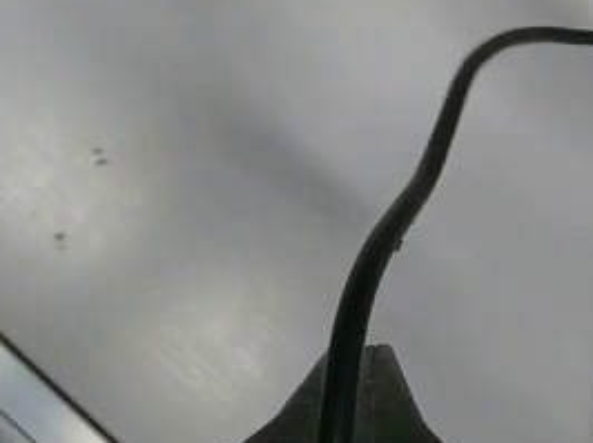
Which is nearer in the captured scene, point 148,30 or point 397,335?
point 397,335

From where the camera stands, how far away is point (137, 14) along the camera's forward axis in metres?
0.427

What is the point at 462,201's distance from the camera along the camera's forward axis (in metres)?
0.414

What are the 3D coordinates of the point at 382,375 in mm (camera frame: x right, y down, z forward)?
(12, 22, 125)

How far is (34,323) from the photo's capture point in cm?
38.2

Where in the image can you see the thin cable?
(380,248)

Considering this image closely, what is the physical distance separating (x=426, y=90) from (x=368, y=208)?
2.71 inches

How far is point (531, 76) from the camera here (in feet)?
1.431

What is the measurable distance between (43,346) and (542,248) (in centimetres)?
22.9

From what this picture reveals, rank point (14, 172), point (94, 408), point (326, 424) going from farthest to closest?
1. point (14, 172)
2. point (94, 408)
3. point (326, 424)

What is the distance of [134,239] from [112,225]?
11mm

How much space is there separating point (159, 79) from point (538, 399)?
229mm

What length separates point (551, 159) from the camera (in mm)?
424

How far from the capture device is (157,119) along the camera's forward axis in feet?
1.354

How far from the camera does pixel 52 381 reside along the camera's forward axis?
376 mm

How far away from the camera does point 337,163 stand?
414 mm

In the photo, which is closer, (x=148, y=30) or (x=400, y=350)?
(x=400, y=350)

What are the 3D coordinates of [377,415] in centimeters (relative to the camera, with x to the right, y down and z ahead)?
(1.0, 2.4, 10.7)
